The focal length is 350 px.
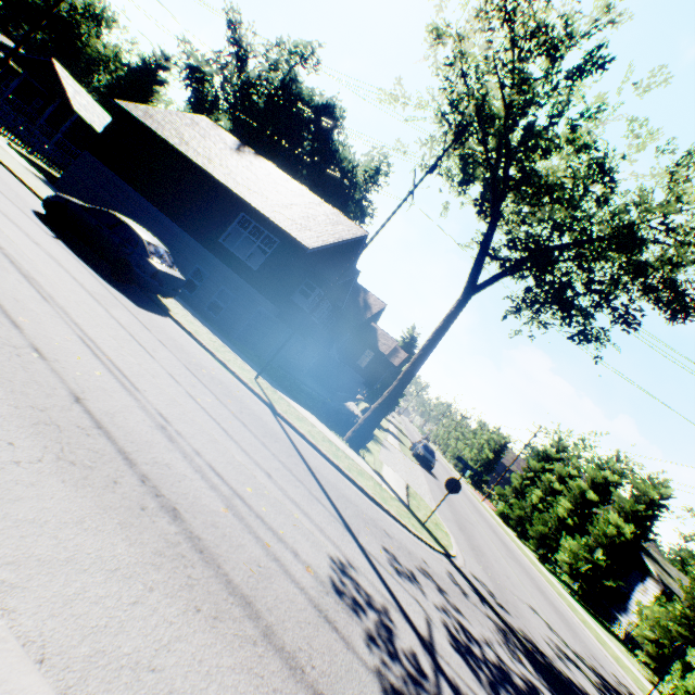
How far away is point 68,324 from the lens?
605cm

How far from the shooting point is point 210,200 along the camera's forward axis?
64.5 ft

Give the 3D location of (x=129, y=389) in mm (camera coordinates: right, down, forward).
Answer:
(-3512, 674, 5605)

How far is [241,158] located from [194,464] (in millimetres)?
24026

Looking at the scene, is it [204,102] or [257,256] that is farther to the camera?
[204,102]

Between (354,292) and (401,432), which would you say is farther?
(401,432)

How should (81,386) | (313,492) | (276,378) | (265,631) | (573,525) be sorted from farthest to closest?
(573,525) > (276,378) > (313,492) > (81,386) > (265,631)

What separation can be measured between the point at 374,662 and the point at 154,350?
7.09 metres

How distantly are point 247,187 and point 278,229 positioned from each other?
14.2 ft

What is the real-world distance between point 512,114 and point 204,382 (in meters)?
17.2

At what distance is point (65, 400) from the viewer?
4.28 meters

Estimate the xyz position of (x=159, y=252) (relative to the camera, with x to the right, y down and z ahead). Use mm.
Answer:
(-6231, -3142, 11492)

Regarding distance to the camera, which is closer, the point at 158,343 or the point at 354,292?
the point at 158,343

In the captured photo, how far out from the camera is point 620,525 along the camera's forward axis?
24422 millimetres

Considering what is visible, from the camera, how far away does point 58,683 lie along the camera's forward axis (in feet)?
6.77

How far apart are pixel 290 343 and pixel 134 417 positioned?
864 inches

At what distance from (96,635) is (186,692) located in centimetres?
76

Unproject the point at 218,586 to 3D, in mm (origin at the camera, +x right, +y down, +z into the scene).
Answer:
(-1292, 2405, 3490)

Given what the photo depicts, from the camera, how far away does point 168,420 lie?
562 cm

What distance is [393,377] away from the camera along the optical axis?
183ft

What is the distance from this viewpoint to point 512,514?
3719cm

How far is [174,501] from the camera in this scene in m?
4.10

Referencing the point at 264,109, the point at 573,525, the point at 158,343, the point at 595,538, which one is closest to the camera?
the point at 158,343
